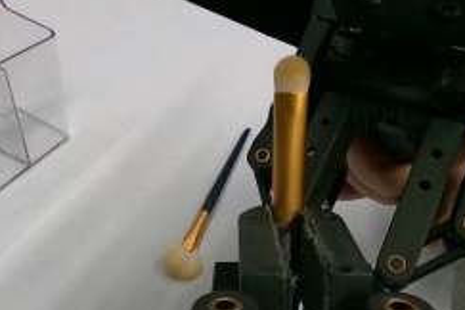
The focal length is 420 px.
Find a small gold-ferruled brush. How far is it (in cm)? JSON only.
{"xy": [291, 73], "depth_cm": 8.6}
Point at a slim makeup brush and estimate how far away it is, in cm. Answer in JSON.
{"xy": [180, 257], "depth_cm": 27.0}
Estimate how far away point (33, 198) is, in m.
0.283
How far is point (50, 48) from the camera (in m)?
0.259
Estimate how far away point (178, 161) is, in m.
0.333
